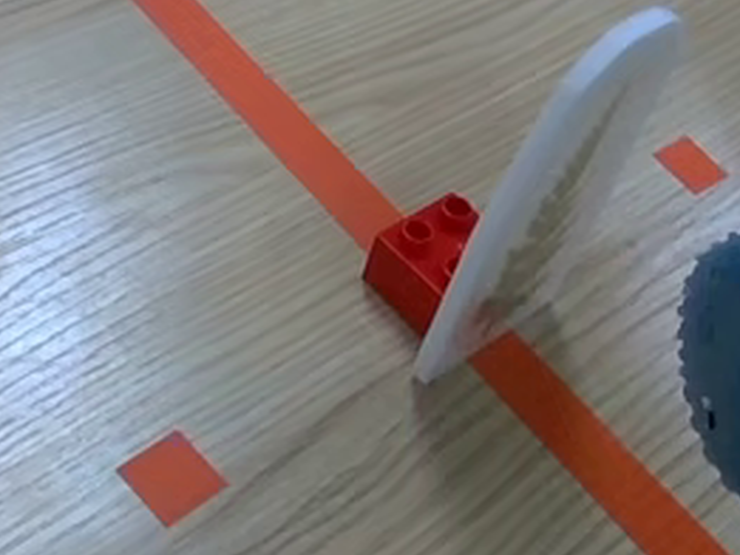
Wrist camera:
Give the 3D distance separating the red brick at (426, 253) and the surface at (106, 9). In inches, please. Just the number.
5.6

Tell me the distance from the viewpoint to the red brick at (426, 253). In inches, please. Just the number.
12.4

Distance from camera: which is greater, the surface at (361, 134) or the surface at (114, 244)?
surface at (361, 134)

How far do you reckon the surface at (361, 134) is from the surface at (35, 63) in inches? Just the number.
4.2

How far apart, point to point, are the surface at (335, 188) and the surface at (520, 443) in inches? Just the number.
3.7

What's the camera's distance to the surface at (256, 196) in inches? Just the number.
13.2

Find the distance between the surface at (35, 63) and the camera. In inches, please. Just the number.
13.5

